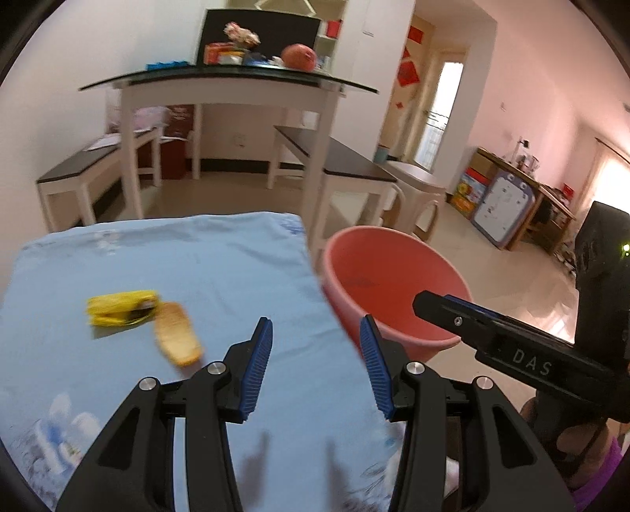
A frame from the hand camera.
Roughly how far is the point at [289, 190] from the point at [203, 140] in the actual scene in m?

0.79 m

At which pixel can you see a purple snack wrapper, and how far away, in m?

This image doesn't seem to have a purple snack wrapper in it.

